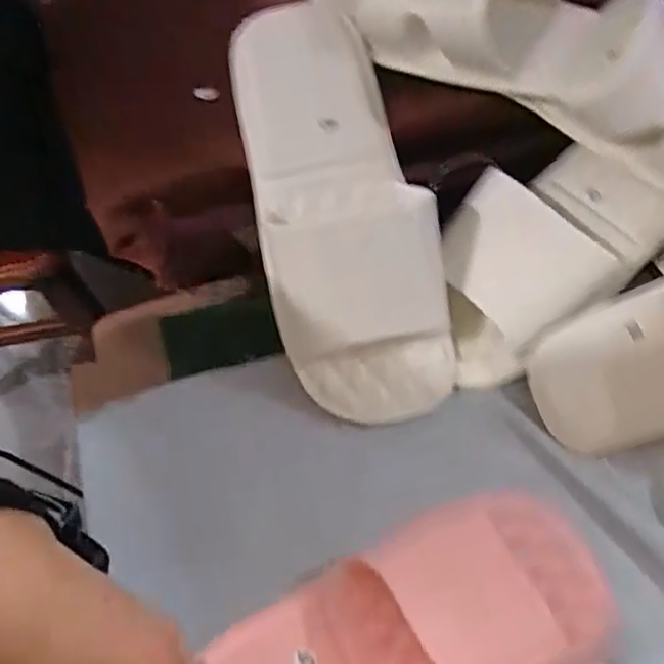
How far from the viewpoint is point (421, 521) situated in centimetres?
36.8

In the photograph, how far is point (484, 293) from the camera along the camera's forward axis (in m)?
0.425

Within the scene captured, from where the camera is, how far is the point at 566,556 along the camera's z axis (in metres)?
0.371

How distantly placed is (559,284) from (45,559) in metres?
0.322

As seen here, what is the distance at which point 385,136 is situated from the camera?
0.412m

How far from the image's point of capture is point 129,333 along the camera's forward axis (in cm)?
47.7

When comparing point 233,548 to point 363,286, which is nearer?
point 363,286

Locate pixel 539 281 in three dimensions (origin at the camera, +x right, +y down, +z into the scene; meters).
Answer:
(0.134, -0.032, 0.415)

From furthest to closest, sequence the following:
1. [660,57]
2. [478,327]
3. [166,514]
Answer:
[166,514] → [478,327] → [660,57]

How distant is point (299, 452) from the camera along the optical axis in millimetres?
480

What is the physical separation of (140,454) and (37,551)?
0.594ft

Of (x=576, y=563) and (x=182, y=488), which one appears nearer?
(x=576, y=563)

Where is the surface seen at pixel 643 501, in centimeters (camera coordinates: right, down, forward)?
(18.7, 10.2, 39.1)

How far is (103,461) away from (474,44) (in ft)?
1.227

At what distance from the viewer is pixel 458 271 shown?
1.402 ft

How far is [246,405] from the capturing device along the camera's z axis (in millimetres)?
458

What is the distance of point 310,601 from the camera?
36.6cm

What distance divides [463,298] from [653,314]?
4.55 inches

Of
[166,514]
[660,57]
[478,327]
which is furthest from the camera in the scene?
[166,514]

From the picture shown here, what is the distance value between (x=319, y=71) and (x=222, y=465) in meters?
0.285

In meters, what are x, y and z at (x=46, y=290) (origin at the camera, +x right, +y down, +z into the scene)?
(-0.384, -0.057, 0.891)

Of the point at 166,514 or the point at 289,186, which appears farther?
the point at 166,514

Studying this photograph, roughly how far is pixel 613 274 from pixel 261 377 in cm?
24.2
